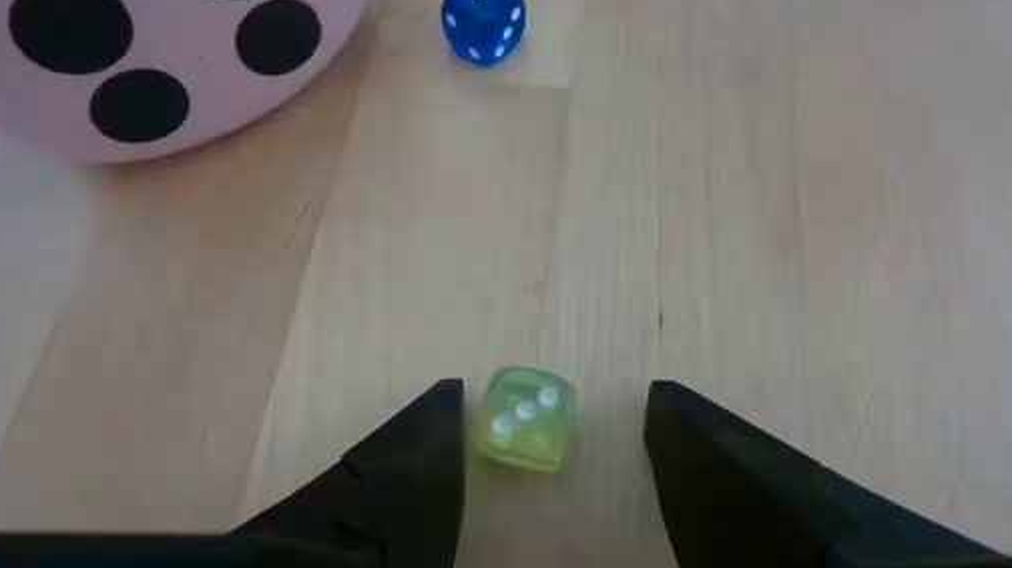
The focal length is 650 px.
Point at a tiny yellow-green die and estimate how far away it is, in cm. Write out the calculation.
Position in the image: (529, 422)
Edges: (515, 467), (539, 369)
Span in the image = sqrt((539 - 515)^2 + (467 - 369)^2) = 101 px
Actual span: about 1.6 cm
Distance from the camera = focal length * actual span / span in the image = 650 * 1.6 / 101 = 10.3 cm
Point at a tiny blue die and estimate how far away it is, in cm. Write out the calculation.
Position in the image: (486, 19)
Edges: (440, 19), (525, 19)
Span in the image = 525 - 440 = 85 px
Actual span: about 1.8 cm
Distance from the camera = focal length * actual span / span in the image = 650 * 1.8 / 85 = 13.8 cm
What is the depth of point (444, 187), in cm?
13.5
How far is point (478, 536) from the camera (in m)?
0.103
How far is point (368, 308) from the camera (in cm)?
12.5
